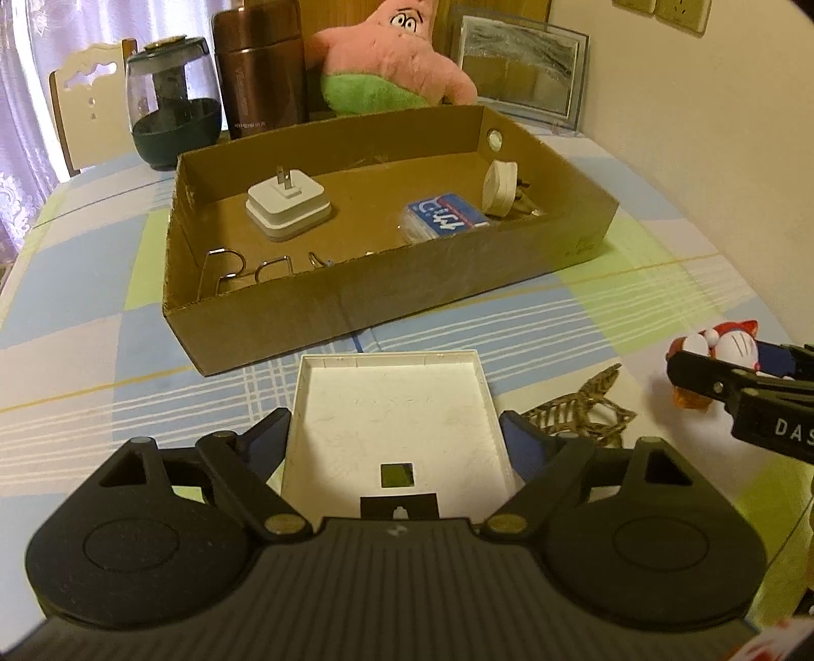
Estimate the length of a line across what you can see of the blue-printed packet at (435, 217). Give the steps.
Physical size: about 6.1 cm
Endpoints: (400, 226), (474, 208)
Size in pixels = sqrt((474 - 400)^2 + (226 - 208)^2) = 76 px
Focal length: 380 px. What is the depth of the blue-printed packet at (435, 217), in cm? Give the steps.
Distance = focal length * physical size / size in pixels = 380 * 6.1 / 76 = 30.5 cm
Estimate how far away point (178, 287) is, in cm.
20.1
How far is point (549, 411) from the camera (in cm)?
19.6
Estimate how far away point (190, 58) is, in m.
0.31
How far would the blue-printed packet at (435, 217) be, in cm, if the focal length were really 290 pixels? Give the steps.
Distance = focal length * physical size / size in pixels = 290 * 6.1 / 76 = 23.3 cm
